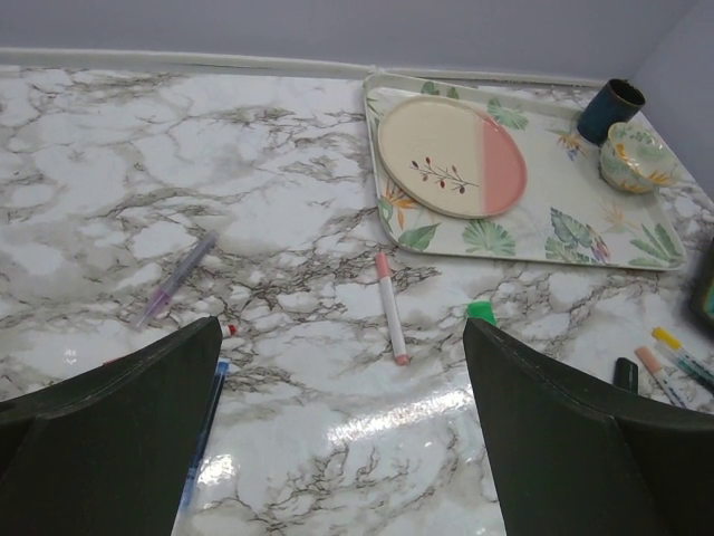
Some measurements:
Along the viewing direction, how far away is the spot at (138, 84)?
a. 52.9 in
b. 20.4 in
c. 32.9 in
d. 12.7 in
b
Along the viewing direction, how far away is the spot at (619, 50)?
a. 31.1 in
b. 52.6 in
a
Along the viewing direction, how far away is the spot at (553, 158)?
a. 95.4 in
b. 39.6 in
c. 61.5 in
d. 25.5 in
d
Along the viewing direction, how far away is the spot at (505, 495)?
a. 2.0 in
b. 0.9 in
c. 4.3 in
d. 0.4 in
c
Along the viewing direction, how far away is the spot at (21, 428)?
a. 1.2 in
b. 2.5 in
b
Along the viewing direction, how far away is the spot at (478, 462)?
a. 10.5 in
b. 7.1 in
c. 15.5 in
c
